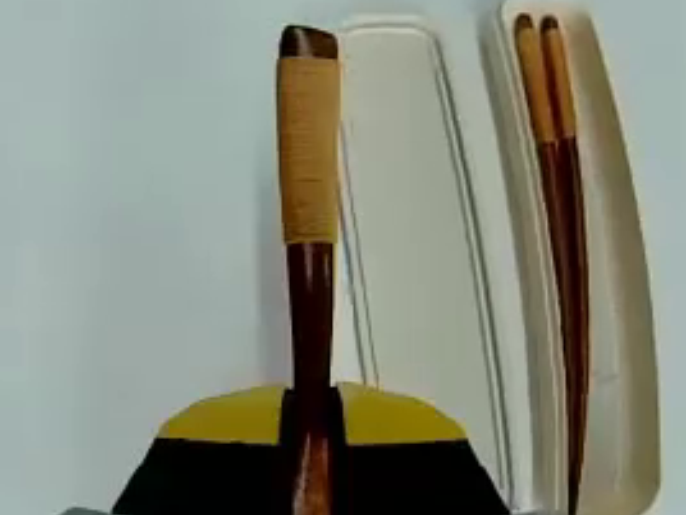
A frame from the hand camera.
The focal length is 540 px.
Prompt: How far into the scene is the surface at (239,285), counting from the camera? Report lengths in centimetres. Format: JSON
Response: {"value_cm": 20.5}

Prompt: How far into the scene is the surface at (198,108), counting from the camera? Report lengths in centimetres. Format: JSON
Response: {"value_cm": 21.0}

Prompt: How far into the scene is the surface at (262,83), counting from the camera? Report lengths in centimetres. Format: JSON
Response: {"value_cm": 21.5}

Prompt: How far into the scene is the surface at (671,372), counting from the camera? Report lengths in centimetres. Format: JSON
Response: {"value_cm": 22.9}

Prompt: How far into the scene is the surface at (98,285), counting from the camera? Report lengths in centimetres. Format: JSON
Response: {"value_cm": 19.7}

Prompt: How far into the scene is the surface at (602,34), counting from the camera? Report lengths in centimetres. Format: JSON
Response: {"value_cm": 24.6}

